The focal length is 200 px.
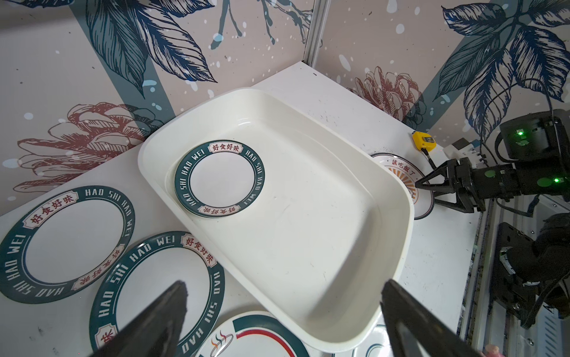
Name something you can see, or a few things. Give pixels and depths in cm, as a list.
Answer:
- plastic bin (309,246): 38.5 cm

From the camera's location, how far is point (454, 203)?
44.1 centimetres

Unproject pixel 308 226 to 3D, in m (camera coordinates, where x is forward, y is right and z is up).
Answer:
(0.407, 0.052, -0.099)

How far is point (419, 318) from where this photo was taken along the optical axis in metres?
0.07

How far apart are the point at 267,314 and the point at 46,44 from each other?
19.72 inches

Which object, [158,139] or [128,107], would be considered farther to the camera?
[128,107]

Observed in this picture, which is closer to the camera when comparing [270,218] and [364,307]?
[364,307]

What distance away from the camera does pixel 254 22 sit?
0.55 meters

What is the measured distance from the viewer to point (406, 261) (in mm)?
402

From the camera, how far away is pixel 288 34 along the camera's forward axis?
0.68 m

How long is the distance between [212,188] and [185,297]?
332 mm

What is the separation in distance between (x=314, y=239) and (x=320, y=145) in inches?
8.01

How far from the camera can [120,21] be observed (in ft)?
1.13

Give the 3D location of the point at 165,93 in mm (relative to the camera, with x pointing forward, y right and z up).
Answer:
(470, -278, 178)

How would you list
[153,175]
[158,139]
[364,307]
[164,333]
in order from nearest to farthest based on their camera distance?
1. [164,333]
2. [364,307]
3. [153,175]
4. [158,139]

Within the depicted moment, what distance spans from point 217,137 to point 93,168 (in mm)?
266

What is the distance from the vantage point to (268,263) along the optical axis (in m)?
0.36

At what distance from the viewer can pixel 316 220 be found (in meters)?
0.42
